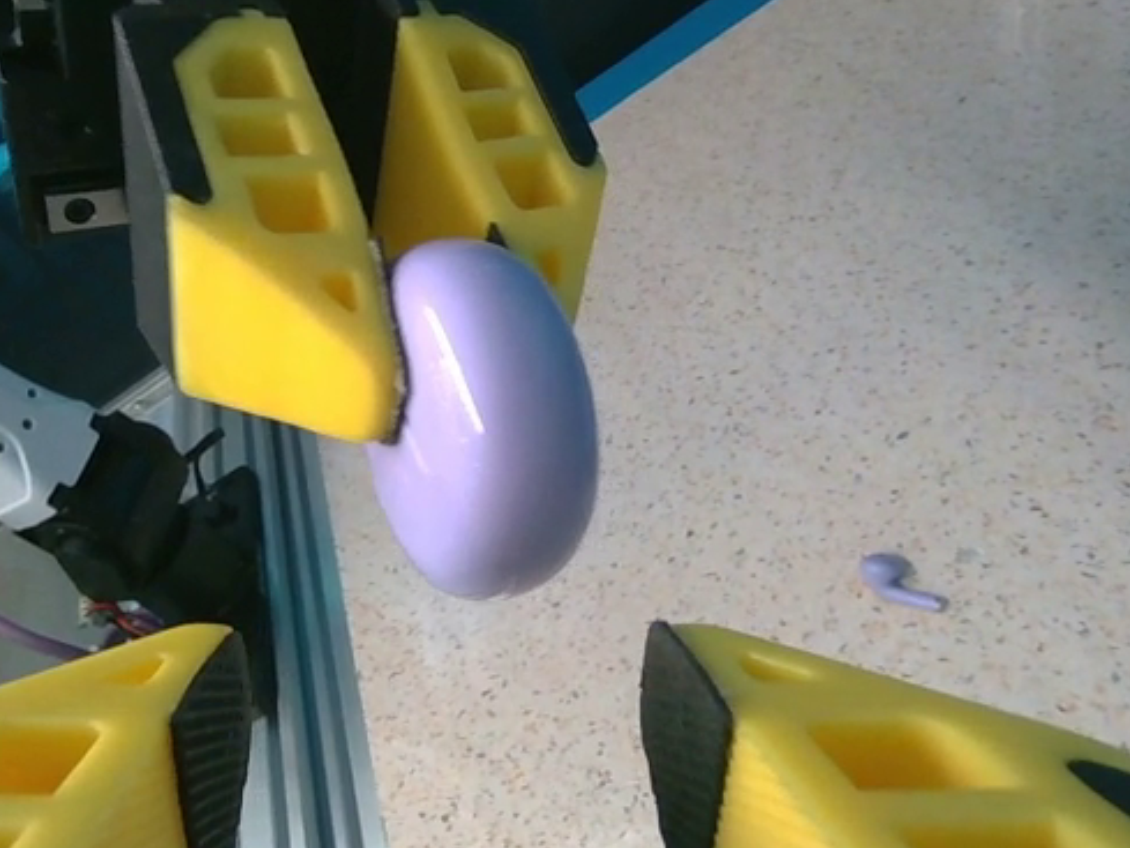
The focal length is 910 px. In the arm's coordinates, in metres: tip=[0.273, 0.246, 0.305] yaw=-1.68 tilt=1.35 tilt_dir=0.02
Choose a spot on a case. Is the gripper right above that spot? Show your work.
Case: at (497, 437)
Spot straight below the gripper: below the picture
Error right in the picture ~ 0.010 m
Error up in the picture ~ 0.023 m
Picture right, in the arm's axes = (cos(yaw), sin(yaw)) = (cos(-1.68), sin(-1.68)) = (-0.109, -0.994)
Picture up, in the arm's axes = (-sin(yaw), cos(yaw)) = (0.994, -0.109)
Move = error right * picture right + error up * picture up = 0.010 * (-0.109, -0.994) + 0.023 * (0.994, -0.109) = (0.022, -0.012) m
Goal = tip + move = (0.273, 0.246) + (0.022, -0.012) = (0.295, 0.234) m
Distance to move = sqrt(0.022**2 + (-0.012)**2) = 0.025 m
Lined up (within 0.02 m)? 0.025 >= 0.02, so no
